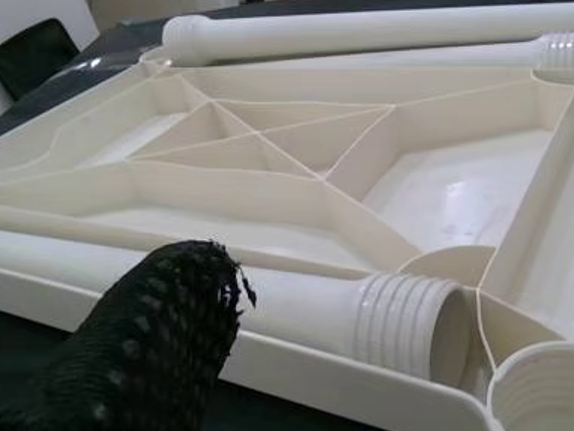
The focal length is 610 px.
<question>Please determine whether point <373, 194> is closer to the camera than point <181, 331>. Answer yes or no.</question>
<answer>No</answer>
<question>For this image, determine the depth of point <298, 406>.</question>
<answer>Approximately 23.6 centimetres</answer>
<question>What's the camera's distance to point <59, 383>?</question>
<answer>Approximately 6.3 centimetres</answer>
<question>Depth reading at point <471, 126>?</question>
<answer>Approximately 39.1 centimetres</answer>
